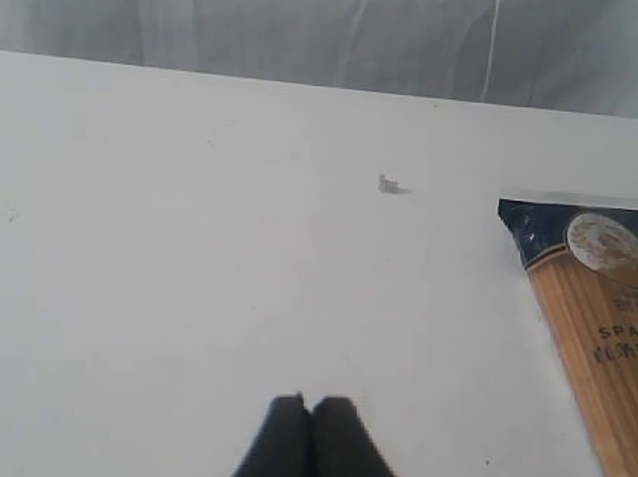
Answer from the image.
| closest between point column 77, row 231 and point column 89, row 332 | point column 89, row 332 |
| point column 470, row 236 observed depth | 20.1 in |
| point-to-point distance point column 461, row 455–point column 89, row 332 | 7.9 in |
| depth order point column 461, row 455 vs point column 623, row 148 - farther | point column 623, row 148 |
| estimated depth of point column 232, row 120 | 25.6 in |
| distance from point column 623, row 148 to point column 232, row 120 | 13.4 in |
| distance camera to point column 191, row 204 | 20.4 in |
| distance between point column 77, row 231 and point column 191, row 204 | 3.1 in |
